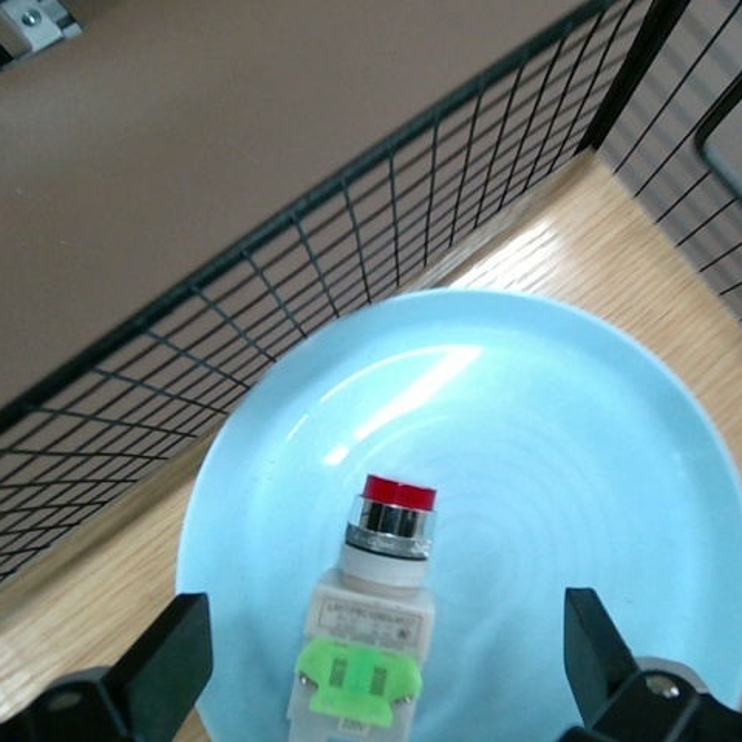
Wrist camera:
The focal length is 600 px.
1. If the left half of the photo were blacked out, could you still see the part of the plate at (580,470)?
yes
2. If this photo were cut into a left photo and a right photo, which one, right or left, would the plate at (580,470) mostly be missing from?
left
